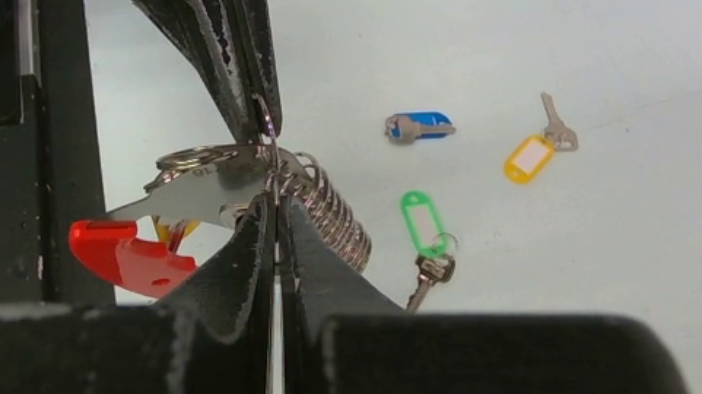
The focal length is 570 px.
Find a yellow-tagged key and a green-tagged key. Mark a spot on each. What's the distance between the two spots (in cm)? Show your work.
Yellow-tagged key: pixel (524, 165), depth ~ 41.7 cm
Green-tagged key: pixel (423, 221), depth ~ 39.1 cm
Difference in the image plane ~ 8.9 cm
Depth difference = 41.7 - 39.1 = 2.6 cm
Straight-line distance = sqrt(difference in the image plane**2 + depth difference**2) = sqrt(8.9**2 + 2.6**2) = 9.3 cm
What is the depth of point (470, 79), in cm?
45.7
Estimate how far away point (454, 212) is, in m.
0.397
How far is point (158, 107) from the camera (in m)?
0.422
